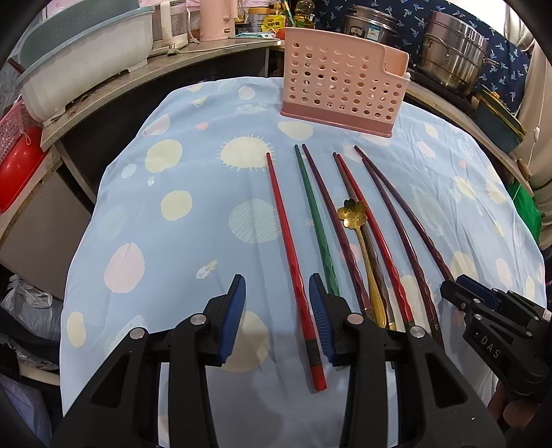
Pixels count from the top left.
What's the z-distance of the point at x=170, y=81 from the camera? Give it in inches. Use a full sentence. Relative to the camera, the point at x=170, y=81 sits at a depth of 23.3 in.
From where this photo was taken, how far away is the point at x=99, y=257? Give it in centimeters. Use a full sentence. The point at x=99, y=257 sits 15.3 cm from the camera.
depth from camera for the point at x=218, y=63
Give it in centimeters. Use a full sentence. The depth of the point at x=218, y=63 is 67.0 cm.
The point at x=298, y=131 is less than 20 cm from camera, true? Nope
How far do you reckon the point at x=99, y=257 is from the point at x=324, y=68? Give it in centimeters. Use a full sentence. In the real scene, the point at x=99, y=257 and the point at x=324, y=68 are separated by 35.1 cm, point to point.
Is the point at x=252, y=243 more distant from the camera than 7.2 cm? Yep
